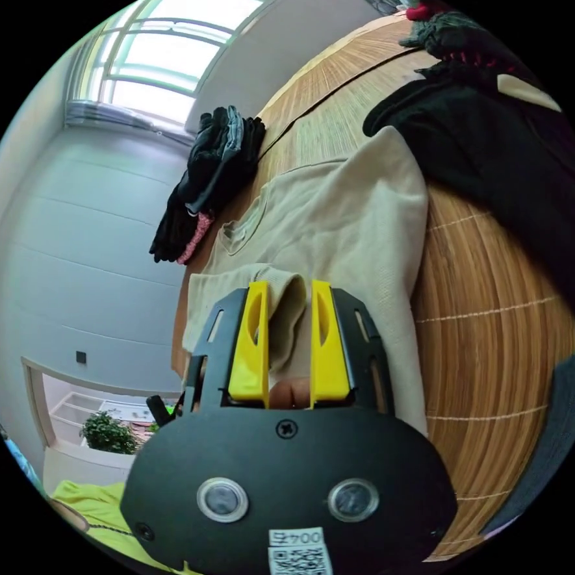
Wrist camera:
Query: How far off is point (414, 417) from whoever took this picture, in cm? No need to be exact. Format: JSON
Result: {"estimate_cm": 6}
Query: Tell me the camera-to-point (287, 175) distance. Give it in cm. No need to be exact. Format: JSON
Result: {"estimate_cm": 23}
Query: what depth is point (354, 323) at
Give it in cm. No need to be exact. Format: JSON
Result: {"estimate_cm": 8}
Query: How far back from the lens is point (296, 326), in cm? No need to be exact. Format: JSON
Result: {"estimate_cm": 15}
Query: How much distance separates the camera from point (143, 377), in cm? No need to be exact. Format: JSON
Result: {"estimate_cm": 101}
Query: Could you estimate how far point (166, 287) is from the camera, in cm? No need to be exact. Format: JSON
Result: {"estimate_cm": 126}
